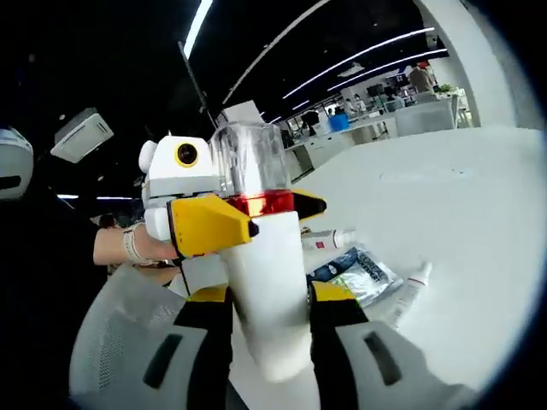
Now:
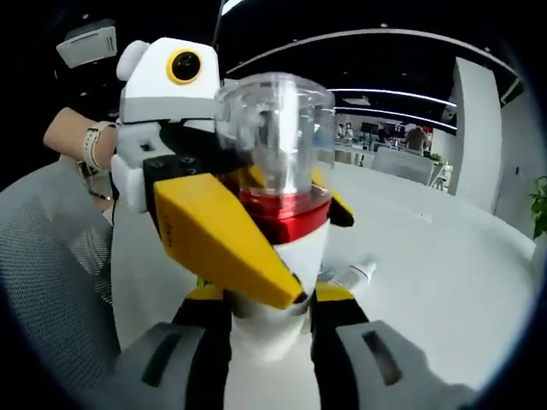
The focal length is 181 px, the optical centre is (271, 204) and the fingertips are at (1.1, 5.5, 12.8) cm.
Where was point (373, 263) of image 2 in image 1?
[428, 265]
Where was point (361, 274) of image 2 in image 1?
[419, 284]
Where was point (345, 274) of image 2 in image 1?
[406, 290]
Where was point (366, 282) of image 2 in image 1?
[424, 290]
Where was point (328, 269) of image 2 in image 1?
[393, 290]
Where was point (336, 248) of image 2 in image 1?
[393, 258]
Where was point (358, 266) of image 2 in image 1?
[414, 276]
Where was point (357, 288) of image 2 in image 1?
[416, 300]
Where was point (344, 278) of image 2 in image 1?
[405, 294]
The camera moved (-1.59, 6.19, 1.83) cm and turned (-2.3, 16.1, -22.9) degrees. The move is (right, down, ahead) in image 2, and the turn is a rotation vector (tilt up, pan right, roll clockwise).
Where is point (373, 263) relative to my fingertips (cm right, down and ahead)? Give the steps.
In image 1: (428, 265)
Lens distortion: too large to triangulate
Depth by eye ≈ 17.8 cm
Right of the camera ≈ 11.9 cm
Down from the camera ≈ 6.9 cm
Offset = (right, down, depth) − fingertips = (11.9, 6.9, 17.8) − (1.1, 5.5, 12.8) = (10.8, 1.4, 5.0) cm
Between the fingers? no
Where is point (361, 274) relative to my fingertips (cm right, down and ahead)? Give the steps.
In image 1: (419, 284)
Lens distortion: too large to triangulate
Depth by eye ≈ 15.6 cm
Right of the camera ≈ 9.2 cm
Down from the camera ≈ 7.1 cm
Offset = (right, down, depth) − fingertips = (9.2, 7.1, 15.6) − (1.1, 5.5, 12.8) = (8.1, 1.6, 2.8) cm
Between the fingers? no
